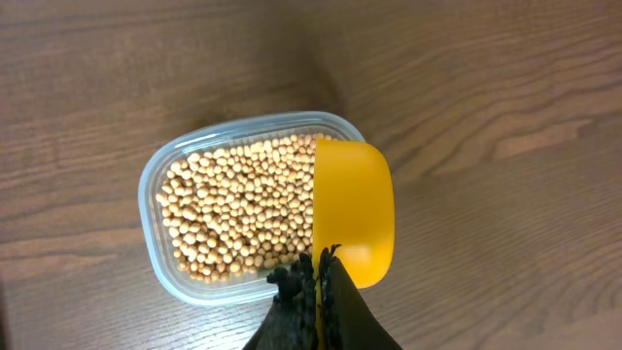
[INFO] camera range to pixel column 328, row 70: 29.7 cm
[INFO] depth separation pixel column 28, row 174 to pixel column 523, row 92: 6.3 cm
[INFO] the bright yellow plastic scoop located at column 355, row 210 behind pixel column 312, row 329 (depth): 4.8 cm
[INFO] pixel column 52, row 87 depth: 26.5 cm
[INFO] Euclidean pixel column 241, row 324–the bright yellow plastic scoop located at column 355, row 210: 21.8 cm
